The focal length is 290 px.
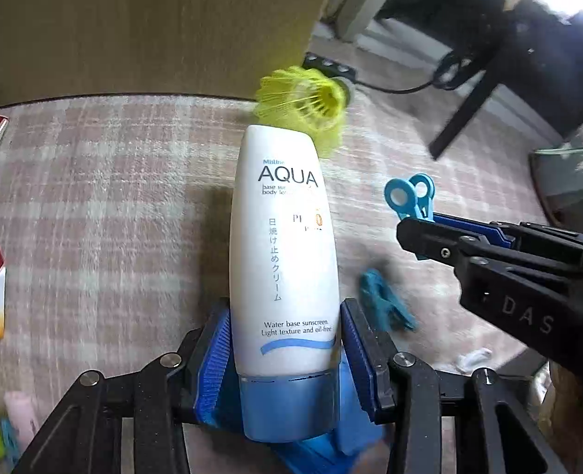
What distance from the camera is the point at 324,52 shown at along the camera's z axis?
0.654 ft

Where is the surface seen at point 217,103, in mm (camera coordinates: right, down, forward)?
(-46, -82, 157)

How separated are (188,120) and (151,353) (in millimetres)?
128

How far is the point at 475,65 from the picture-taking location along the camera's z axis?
0.159 meters

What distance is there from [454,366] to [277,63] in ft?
0.779

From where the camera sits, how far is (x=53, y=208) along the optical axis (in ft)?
0.368

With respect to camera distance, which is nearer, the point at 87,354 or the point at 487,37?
the point at 87,354

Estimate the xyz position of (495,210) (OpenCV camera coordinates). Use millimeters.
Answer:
(200, -24, 226)

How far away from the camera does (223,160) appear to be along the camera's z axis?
150mm

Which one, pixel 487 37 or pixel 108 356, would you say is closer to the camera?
pixel 108 356

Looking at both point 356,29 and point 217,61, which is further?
point 356,29

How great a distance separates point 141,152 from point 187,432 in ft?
0.486

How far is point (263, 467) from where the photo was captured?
0.116 meters

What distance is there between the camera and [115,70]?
0.410 feet

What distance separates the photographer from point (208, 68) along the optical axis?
0.465 feet

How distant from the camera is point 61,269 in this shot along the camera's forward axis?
108 millimetres

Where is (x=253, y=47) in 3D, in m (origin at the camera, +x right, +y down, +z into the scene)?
(-0.021, -0.107, 0.134)

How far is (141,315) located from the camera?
11.8cm

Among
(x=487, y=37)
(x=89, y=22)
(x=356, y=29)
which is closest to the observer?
(x=89, y=22)

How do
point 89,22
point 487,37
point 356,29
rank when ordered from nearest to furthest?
point 89,22
point 487,37
point 356,29

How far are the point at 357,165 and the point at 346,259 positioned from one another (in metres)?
0.063

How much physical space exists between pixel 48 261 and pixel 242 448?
5.44 inches

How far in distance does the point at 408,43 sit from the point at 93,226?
1.114 ft
